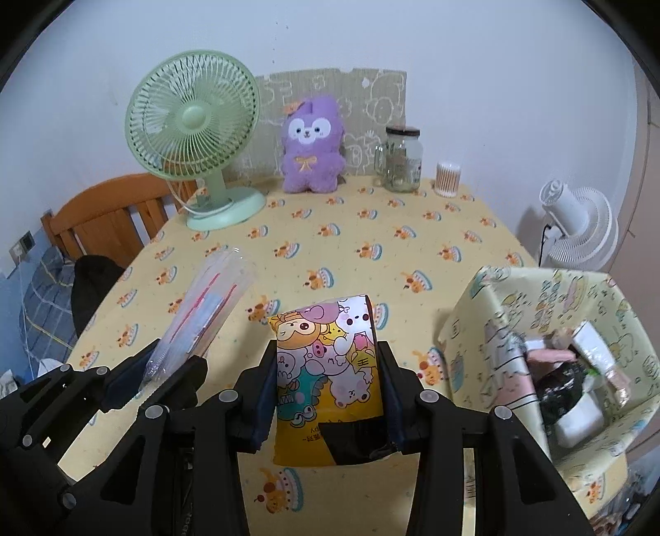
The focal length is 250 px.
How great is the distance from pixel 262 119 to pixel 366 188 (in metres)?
0.31

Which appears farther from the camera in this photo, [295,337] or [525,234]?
[525,234]

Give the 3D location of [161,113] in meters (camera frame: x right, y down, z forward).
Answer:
(-0.243, -0.249, 0.247)

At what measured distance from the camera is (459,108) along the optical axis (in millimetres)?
456

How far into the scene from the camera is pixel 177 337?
0.12 m

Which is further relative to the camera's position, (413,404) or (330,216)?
(330,216)

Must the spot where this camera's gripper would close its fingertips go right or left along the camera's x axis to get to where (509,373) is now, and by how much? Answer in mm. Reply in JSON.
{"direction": "right", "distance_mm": 94}

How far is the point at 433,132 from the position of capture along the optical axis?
51.4cm

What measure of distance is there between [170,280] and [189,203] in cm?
33.6

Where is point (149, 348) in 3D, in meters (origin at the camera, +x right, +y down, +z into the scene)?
(-0.100, 0.036, 0.114)

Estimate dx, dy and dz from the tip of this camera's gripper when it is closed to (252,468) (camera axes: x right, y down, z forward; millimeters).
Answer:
(-59, 104, 22)

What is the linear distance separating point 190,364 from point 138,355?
33 mm

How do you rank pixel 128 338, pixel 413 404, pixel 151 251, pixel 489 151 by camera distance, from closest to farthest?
pixel 413 404 → pixel 128 338 → pixel 151 251 → pixel 489 151

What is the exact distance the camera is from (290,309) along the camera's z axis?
276mm

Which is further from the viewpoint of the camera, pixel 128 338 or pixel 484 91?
pixel 484 91

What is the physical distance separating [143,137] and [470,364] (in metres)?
0.48

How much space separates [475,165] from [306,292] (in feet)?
1.97

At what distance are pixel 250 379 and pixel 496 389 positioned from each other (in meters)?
0.13

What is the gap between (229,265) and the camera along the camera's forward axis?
14.6cm

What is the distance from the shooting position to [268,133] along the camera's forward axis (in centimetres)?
53.4

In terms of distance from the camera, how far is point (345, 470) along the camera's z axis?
0.493 ft

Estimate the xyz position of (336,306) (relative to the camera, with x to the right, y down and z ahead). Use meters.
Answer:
(0.004, 0.010, 0.118)

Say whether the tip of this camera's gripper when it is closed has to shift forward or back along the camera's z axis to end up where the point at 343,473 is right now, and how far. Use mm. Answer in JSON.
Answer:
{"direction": "forward", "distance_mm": 19}

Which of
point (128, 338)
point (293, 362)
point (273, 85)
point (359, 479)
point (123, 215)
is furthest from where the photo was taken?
point (123, 215)

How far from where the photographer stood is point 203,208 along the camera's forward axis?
0.45 meters

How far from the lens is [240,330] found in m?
0.26

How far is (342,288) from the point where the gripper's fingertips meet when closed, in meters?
0.17
